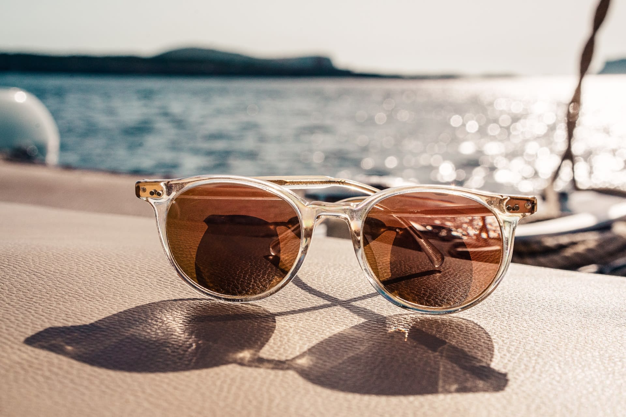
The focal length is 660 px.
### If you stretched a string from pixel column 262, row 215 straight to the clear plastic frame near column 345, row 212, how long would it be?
3.1 cm

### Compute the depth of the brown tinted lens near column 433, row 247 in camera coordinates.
23.5 cm

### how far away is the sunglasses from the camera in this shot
24.2 cm

